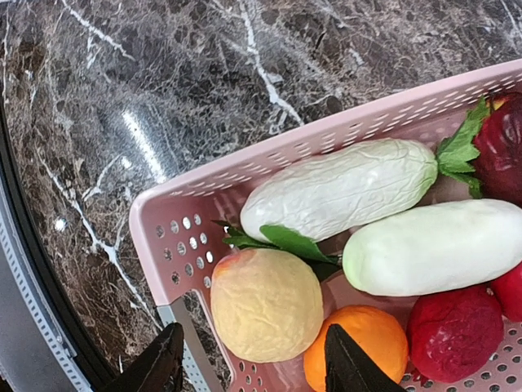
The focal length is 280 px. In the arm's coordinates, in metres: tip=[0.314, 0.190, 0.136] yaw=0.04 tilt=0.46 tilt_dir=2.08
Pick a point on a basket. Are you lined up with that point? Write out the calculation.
Basket: pixel (180, 247)
Going straight down, the gripper lands at: (276, 288)
Gap right in the image ≈ -0.062 m
Gap up in the image ≈ 0.019 m
Image right, in the arm's axes = (cos(yaw), sin(yaw)) = (cos(0.04), sin(0.04)) = (0.999, 0.040)
Image up, in the arm's axes = (-sin(yaw), cos(yaw)) = (-0.040, 0.999)
Move = gap right × image right + gap up × image up = -0.062 × (0.999, 0.040) + 0.019 × (-0.040, 0.999) = (-0.063, 0.017) m
Target = tip + move = (0.314, 0.190) + (-0.063, 0.017) = (0.251, 0.207) m
Length of the move = √((-0.063)² + 0.017²) = 0.065 m
Lined up (within 0.02 m)? 0.065 ≥ 0.02, so no
